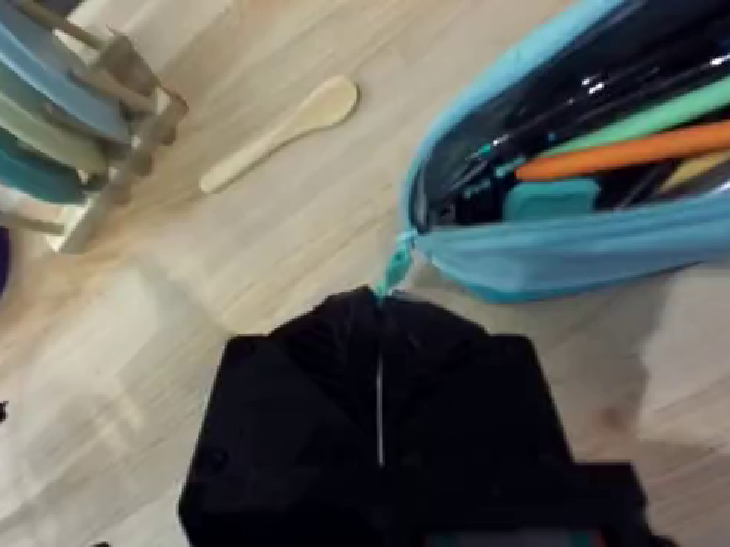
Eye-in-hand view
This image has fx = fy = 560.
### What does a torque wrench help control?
It helps control how tightly a bolt or nut is fastened.

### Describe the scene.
A black gripper reaches over a light wooden surface toward an open blue pouch filled with pens and other items. A small wooden spoon lies nearby, and a wooden rack holding pastel plates stands at the upper left.

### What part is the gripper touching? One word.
Zipper

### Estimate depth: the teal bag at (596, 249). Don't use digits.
Twenty centimetres.

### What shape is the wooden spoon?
It has a long, straight handle with a rounded oval end.

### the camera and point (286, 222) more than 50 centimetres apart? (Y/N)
N.

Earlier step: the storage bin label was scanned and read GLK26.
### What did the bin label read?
It read GLK26.

